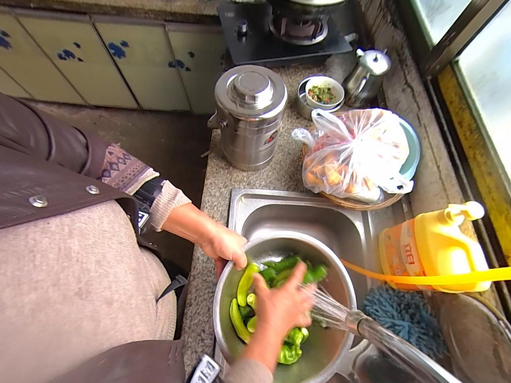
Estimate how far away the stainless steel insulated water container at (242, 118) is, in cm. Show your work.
Opposite edges: (247, 65), (247, 171)
Actual size ≈ 27.8 cm
Apparent size = 171 − 65 = 106 px
Focal length ≈ 220 px
Distance = focal length × actual size ÷ apparent size = 220 × 27.8 ÷ 106 = 57.7 cm
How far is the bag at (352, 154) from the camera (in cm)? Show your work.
Opposite edges: (291, 136), (406, 137)
Actual size ≈ 27.7 cm
Apparent size = √((406 − 291)² + (137 − 136)²) = 115 px
Distance = focal length × actual size ÷ apparent size = 220 × 27.7 ÷ 115 = 53.0 cm
